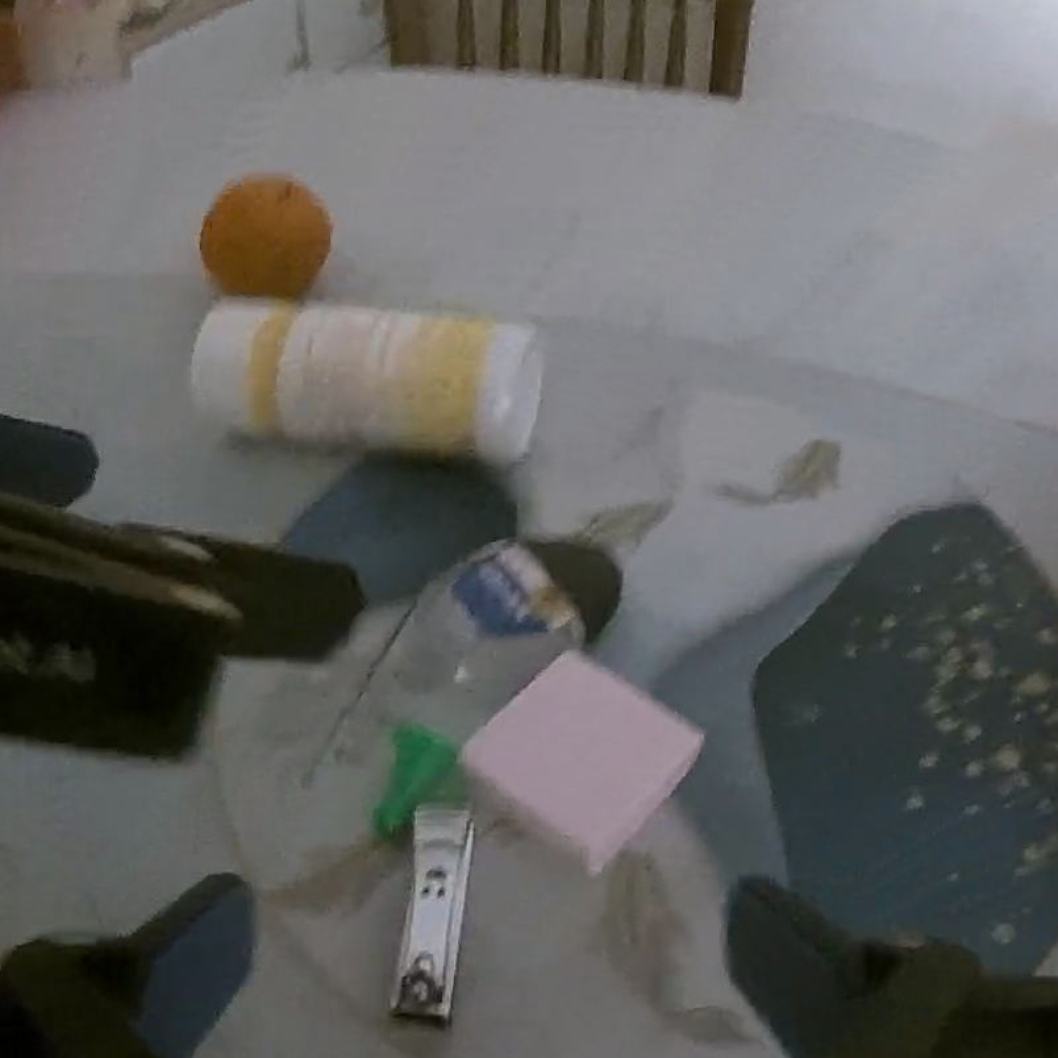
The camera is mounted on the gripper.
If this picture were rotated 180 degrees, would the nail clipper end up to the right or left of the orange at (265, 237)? Left
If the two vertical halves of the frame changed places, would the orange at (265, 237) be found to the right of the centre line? Yes
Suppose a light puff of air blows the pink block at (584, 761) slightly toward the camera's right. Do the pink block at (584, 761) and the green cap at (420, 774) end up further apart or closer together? Further apart
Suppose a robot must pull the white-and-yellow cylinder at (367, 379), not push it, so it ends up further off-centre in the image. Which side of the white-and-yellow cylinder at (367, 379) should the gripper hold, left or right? Left
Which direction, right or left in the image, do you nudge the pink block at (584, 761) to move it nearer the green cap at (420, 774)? Left
